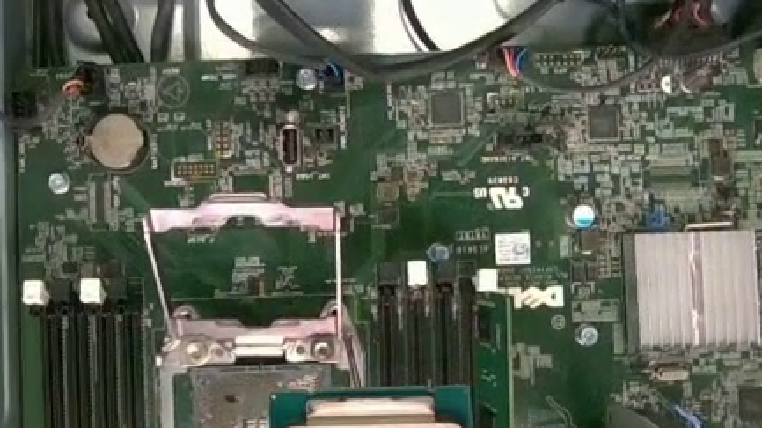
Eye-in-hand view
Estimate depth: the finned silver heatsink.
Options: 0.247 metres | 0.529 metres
0.247 metres
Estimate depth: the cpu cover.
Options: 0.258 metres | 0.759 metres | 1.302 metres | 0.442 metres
0.258 metres
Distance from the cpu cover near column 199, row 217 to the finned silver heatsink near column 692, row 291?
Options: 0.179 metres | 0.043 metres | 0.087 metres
0.179 metres
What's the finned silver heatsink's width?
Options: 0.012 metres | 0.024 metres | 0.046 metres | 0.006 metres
0.046 metres
